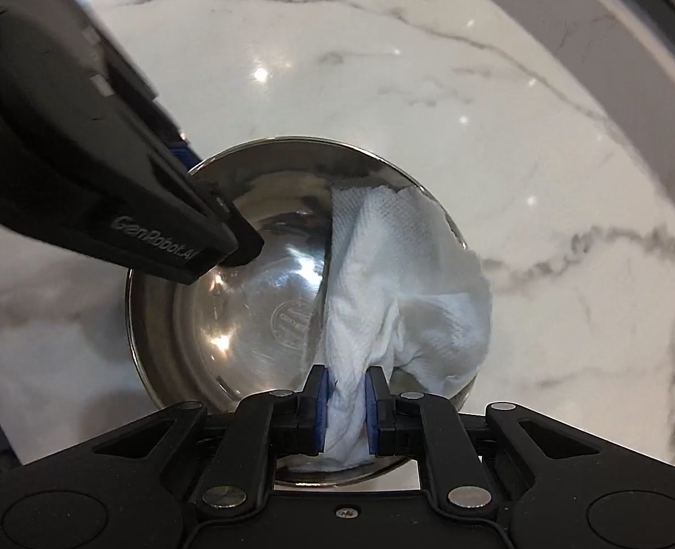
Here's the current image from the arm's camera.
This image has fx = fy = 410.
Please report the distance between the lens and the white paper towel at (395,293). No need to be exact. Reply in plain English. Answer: Somewhere near 14cm.
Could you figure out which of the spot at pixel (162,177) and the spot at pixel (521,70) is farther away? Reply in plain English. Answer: Probably the spot at pixel (521,70).
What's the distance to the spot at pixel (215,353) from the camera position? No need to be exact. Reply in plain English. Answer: The camera is 15cm from the spot at pixel (215,353).
